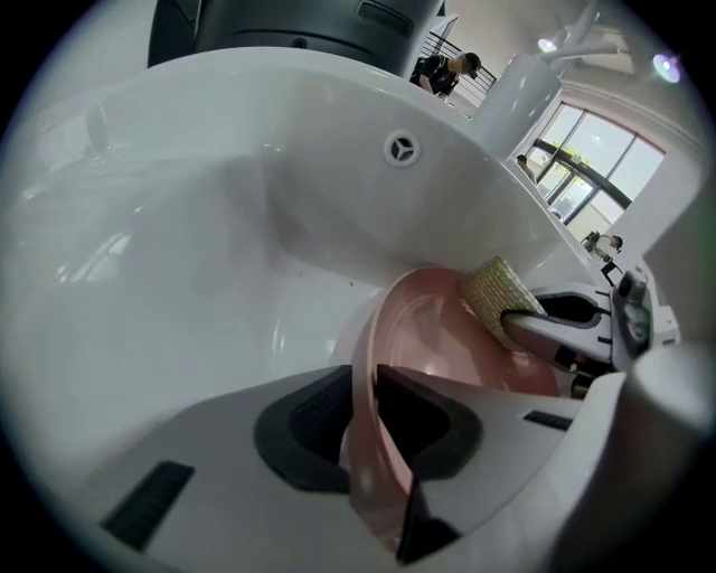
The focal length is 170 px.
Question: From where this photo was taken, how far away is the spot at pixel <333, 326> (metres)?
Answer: about 0.130 m

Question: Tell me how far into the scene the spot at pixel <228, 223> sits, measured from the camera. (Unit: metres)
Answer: about 0.072 m

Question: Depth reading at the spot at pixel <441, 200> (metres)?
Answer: about 0.128 m

